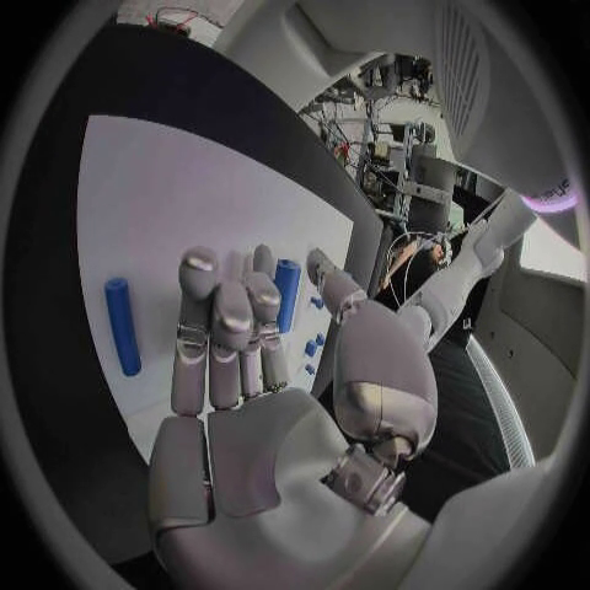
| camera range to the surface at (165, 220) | 8.7 cm |
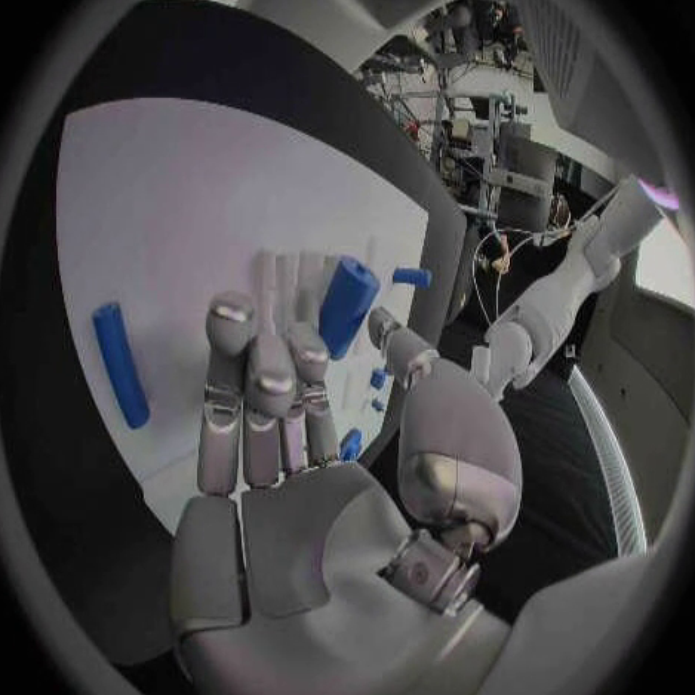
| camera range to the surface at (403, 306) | 31.7 cm |
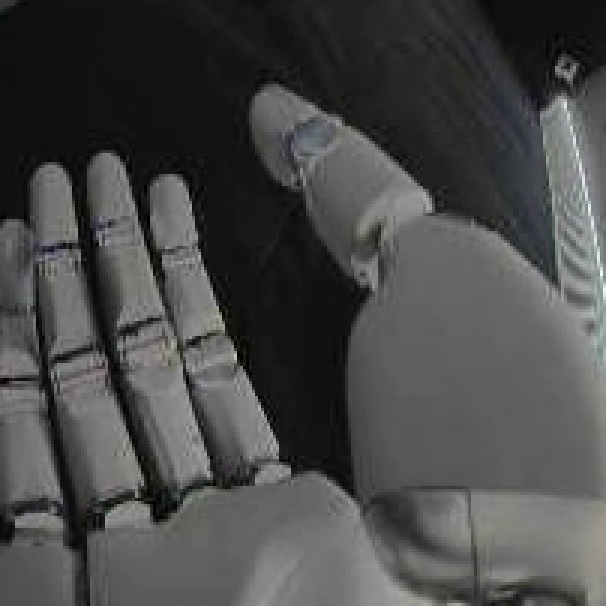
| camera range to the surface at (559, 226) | 193.2 cm |
